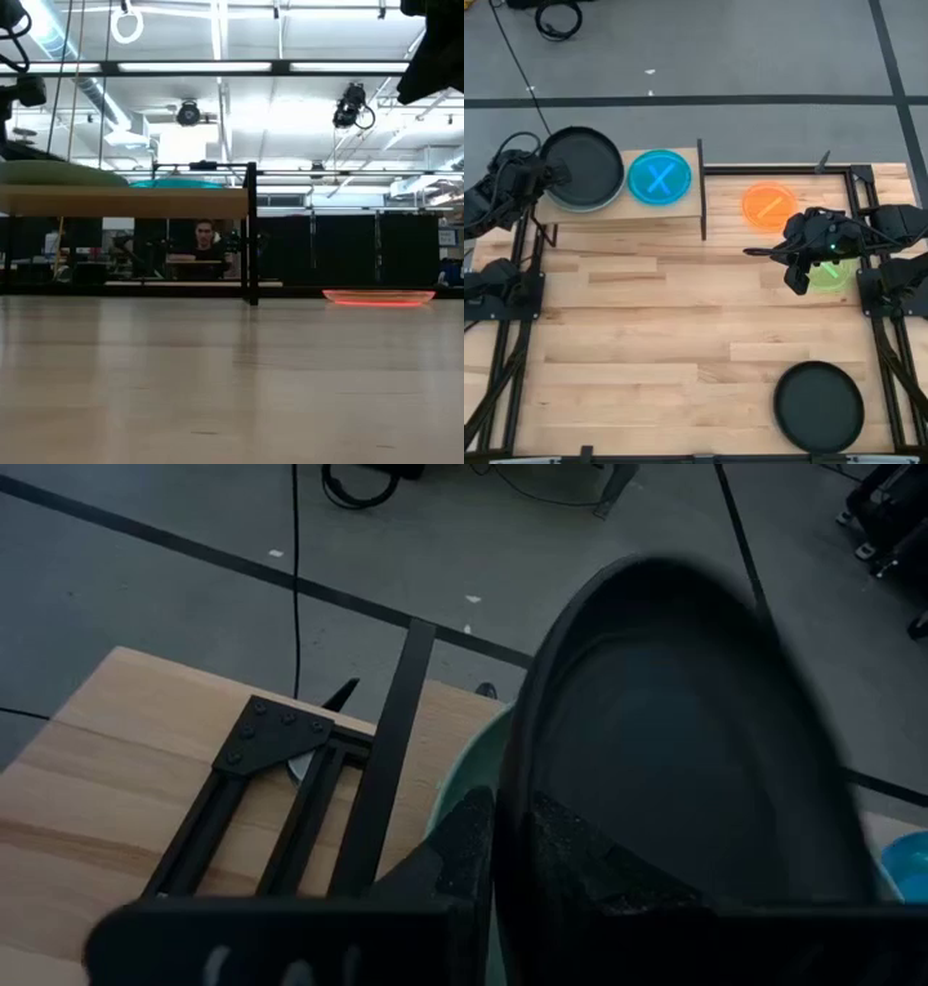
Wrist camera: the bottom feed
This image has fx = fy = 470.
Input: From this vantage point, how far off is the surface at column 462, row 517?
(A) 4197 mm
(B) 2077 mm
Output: (B) 2077 mm
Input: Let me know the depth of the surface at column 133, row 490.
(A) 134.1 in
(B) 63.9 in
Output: (B) 63.9 in
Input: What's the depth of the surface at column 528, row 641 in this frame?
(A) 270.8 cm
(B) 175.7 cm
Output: (B) 175.7 cm
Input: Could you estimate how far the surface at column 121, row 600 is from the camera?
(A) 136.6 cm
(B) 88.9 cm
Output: (A) 136.6 cm
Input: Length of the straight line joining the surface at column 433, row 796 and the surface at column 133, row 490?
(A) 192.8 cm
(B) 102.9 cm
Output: (A) 192.8 cm
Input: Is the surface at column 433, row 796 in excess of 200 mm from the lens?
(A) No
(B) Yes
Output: (B) Yes
